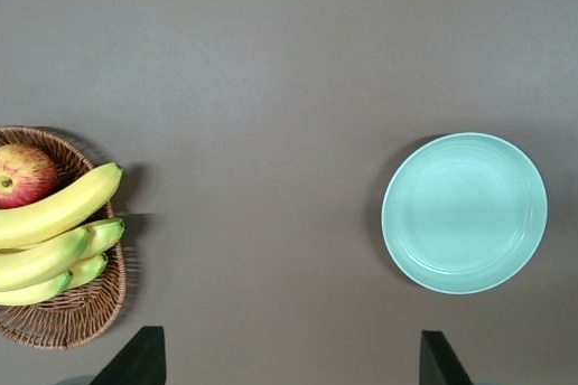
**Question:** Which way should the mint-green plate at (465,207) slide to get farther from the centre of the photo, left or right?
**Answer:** right

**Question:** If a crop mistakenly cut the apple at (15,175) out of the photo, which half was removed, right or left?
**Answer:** left

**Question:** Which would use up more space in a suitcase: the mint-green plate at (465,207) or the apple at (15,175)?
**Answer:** the mint-green plate

